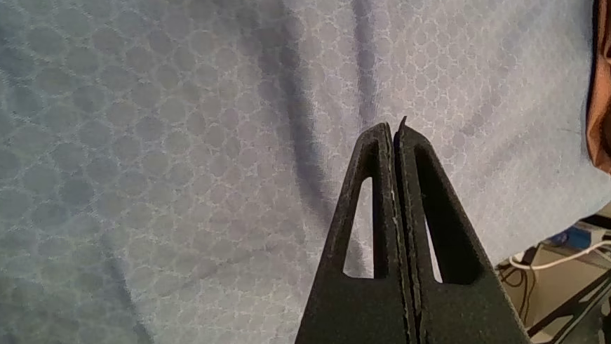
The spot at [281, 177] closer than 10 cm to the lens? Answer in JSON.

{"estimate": false}

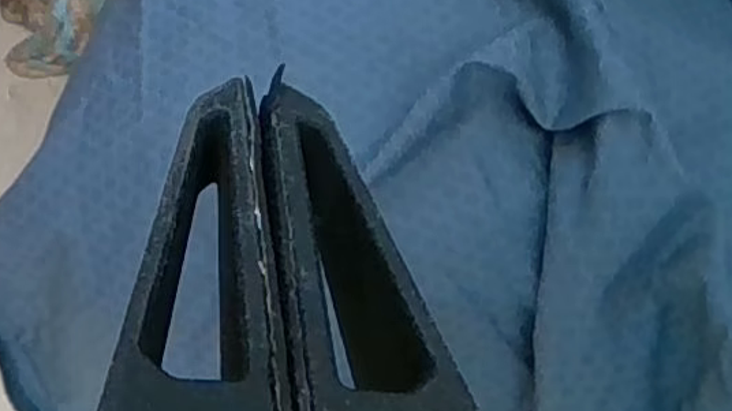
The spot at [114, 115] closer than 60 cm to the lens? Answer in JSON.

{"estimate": true}

